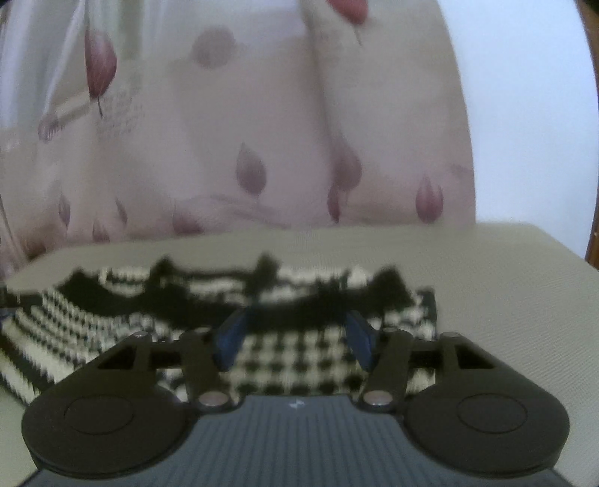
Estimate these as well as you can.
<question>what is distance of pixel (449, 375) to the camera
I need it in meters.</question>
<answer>That's 0.061 metres.</answer>
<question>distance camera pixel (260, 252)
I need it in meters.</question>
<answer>About 0.390 metres.</answer>
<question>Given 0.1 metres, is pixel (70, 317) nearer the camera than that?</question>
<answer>No</answer>
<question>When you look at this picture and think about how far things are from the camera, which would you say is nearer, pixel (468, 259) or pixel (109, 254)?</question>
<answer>Pixel (468, 259) is closer to the camera.</answer>
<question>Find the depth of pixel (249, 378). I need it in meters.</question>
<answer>I'd say 0.177 metres.</answer>
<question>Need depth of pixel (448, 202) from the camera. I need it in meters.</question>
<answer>Looks like 0.420 metres.</answer>
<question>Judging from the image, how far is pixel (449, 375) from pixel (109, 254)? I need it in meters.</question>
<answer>The distance is about 0.570 metres.</answer>
